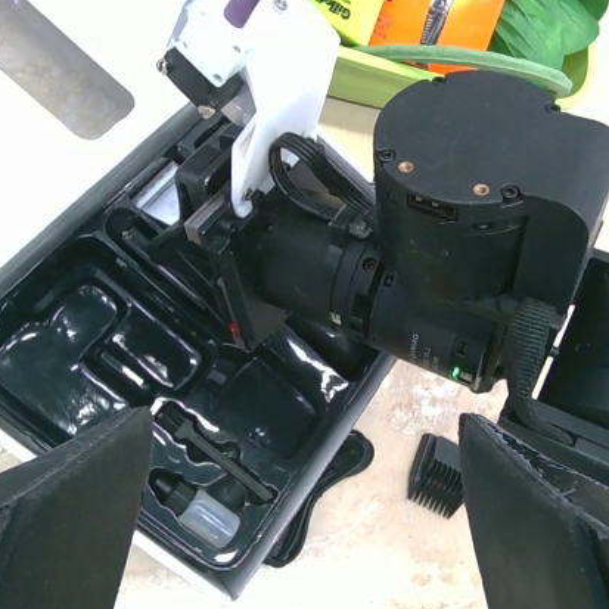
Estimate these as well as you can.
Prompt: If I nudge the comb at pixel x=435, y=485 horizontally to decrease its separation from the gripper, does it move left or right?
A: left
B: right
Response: A

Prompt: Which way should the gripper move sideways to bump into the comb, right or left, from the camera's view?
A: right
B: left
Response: A

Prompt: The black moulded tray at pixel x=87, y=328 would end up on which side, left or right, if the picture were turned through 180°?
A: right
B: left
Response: A

